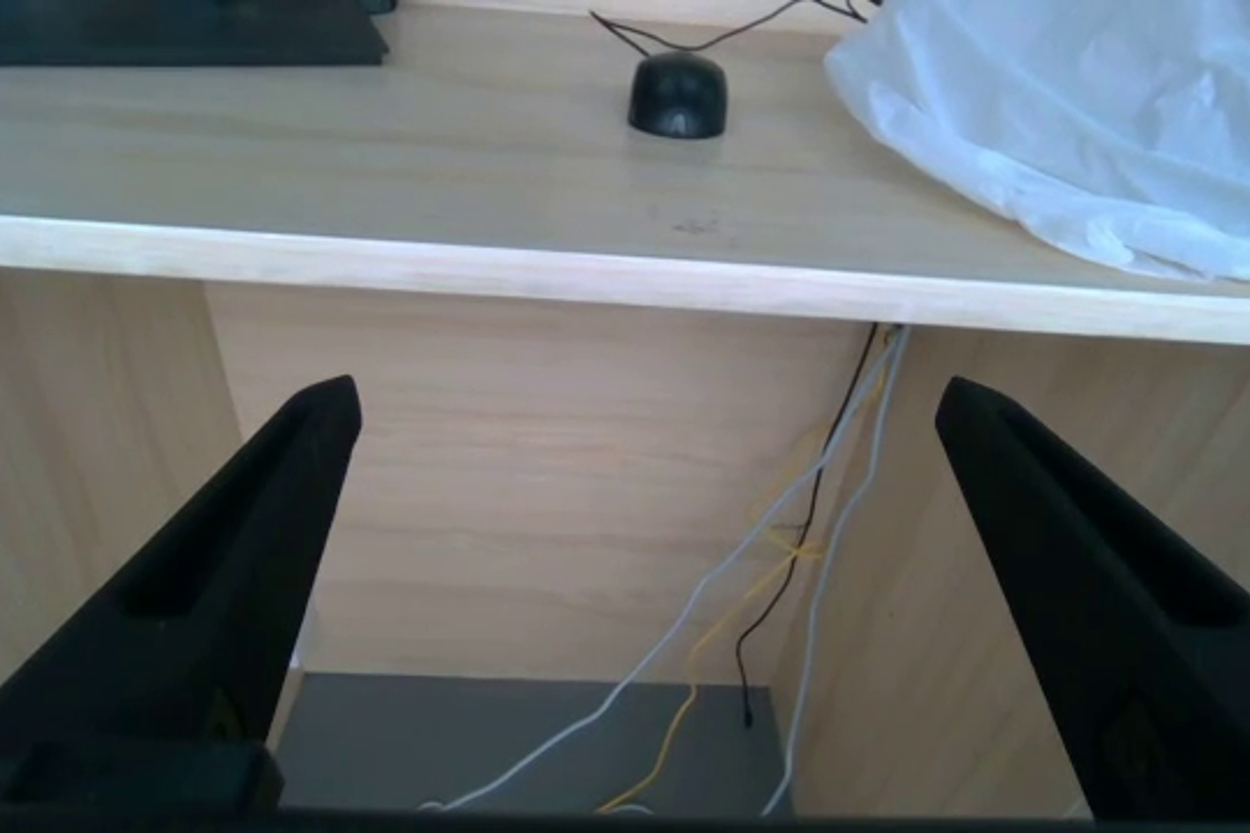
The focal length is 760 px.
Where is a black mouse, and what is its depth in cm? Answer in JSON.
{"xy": [679, 91], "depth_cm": 38.0}
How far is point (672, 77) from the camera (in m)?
0.383
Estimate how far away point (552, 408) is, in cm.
87.6
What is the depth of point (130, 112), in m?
0.354
